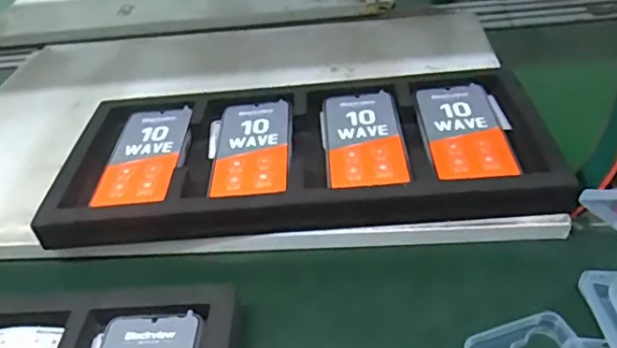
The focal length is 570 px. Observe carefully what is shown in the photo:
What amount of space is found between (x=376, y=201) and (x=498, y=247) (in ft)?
0.371

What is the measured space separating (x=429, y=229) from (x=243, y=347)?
0.617 feet

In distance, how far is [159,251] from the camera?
1.766ft

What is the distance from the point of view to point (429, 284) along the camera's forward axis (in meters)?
0.473

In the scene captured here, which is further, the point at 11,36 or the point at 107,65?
the point at 11,36

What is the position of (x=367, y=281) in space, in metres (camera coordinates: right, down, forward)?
(0.050, 0.089, 0.480)

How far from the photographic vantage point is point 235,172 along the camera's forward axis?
22.26 inches

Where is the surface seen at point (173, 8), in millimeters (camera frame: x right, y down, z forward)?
(-237, -289, 1007)

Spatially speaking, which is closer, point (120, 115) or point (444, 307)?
point (444, 307)

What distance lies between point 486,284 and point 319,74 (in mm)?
384

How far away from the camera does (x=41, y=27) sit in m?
1.012

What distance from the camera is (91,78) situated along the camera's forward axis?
82.2 centimetres

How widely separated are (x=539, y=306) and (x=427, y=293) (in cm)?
8.6

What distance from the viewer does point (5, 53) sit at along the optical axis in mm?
986

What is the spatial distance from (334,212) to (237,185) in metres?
0.099

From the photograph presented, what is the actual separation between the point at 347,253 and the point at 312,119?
0.610 feet

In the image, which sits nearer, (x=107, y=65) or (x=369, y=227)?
(x=369, y=227)

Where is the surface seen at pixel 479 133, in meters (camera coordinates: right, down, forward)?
(0.170, -0.041, 0.574)

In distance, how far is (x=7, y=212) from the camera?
1.934ft

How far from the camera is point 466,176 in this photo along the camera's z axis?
1.730ft

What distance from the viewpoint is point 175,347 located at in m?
0.436

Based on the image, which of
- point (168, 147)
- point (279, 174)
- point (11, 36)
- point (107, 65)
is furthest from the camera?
point (11, 36)

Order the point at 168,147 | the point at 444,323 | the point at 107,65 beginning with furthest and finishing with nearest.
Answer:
the point at 107,65, the point at 168,147, the point at 444,323
